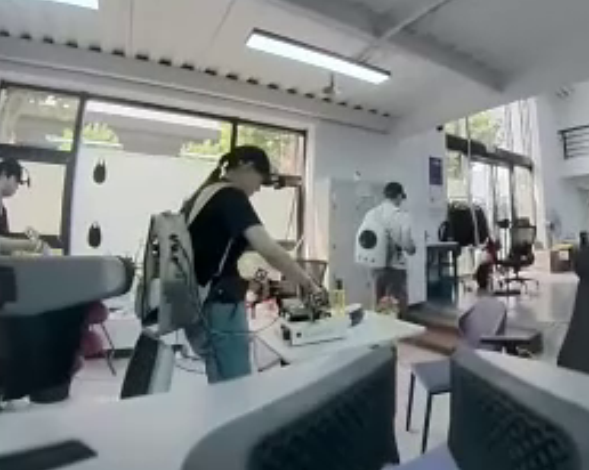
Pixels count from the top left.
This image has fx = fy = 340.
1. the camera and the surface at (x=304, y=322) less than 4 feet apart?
No
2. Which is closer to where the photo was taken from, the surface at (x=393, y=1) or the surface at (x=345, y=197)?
The surface at (x=393, y=1)
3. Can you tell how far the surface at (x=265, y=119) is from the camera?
About 14.4 feet
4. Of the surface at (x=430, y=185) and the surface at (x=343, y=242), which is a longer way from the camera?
The surface at (x=430, y=185)
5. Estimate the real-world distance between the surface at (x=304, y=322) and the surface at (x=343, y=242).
About 8.2 feet
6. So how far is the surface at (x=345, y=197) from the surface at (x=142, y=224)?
About 7.6 feet
